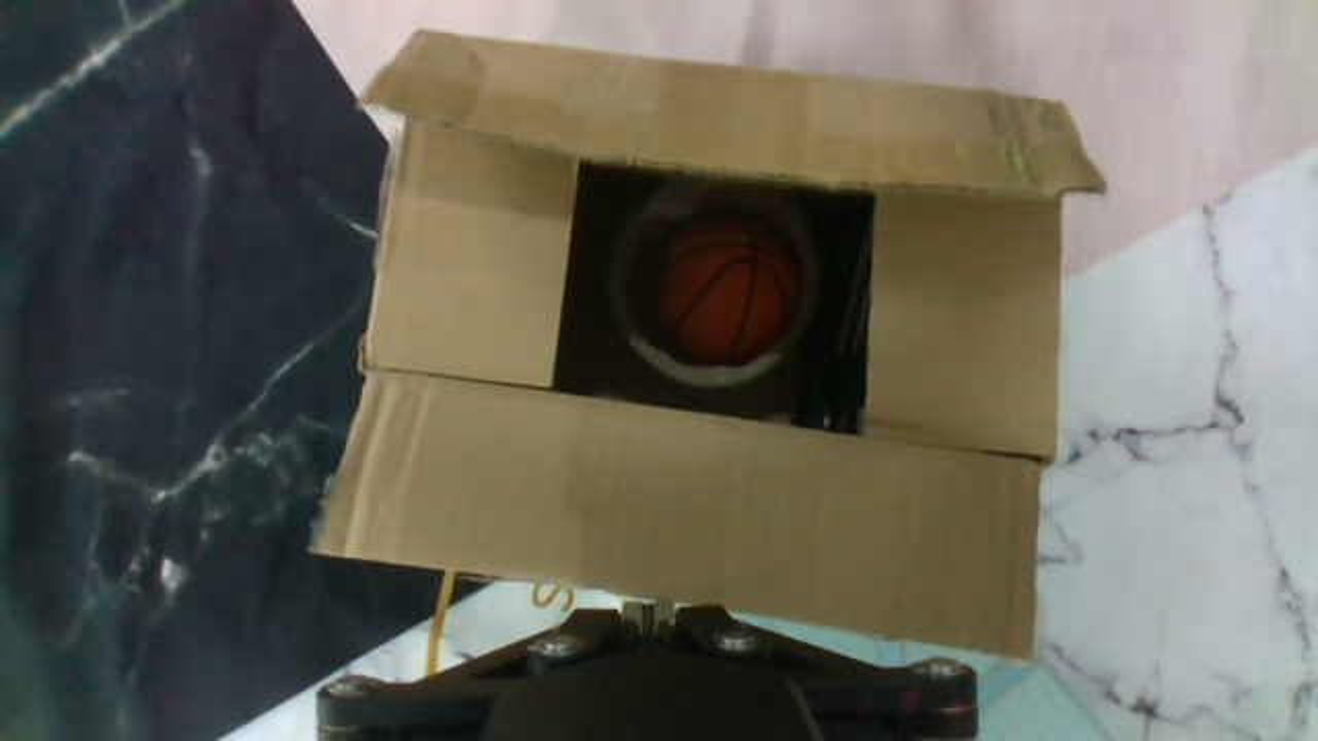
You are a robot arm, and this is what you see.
Left or right: which way does the box at column 515, row 480 travel to reach the small basketball at column 730, row 280 in this shot? Format: JSON
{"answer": "right"}

The gripper's maximum opening is 0.9 inches. Is the small basketball at column 730, row 280 too wide to go between the fingers? Format: JSON
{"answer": true}

Which is it in the photo: is the box at column 515, row 480 up or down from the small basketball at column 730, row 280? Format: JSON
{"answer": "down"}

